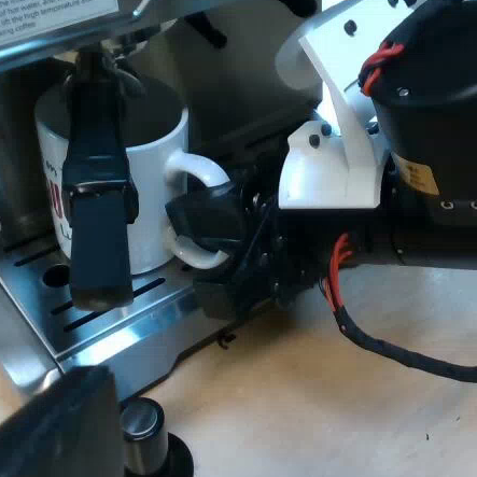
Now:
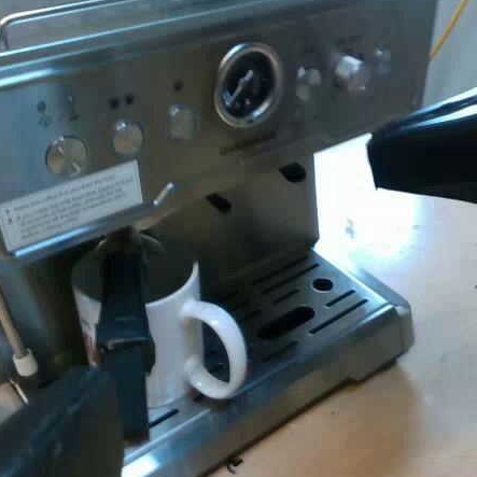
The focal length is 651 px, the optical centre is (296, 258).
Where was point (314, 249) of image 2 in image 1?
[317, 111]
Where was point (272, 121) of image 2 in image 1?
out of view
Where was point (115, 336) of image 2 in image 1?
[88, 178]
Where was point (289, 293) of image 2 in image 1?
hidden
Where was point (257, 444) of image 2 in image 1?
[251, 319]
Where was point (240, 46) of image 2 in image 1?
out of view
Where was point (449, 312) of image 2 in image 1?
hidden
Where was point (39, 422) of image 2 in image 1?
on the gripper
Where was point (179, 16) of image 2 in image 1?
out of view
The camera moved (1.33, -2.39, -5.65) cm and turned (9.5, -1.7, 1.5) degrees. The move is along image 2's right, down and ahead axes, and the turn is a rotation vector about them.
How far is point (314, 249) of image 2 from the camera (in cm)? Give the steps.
Same point in image 1: (317, 111)
Lens distortion: small
With the camera's turn undone = (317, 111) rotated by (-9.5, 1.7, -1.5) degrees = (333, 220)
Shift in y = 220 - 249 = -29 px
Pixels from centre = 220 - 258 = -38 px
Depth = (focal length × move down - pixels from centre × move ahead) / shift = (651 × (-2.39) - (-38) × (-5.65)) / (-29) = (-1555.89 - 214.7) / (-29) = -1770.59 / (-29) = 61.1 cm
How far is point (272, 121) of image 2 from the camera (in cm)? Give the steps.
Same point in image 1: out of view, so can't triangulate
Depth by eye ≈ 37.0 cm
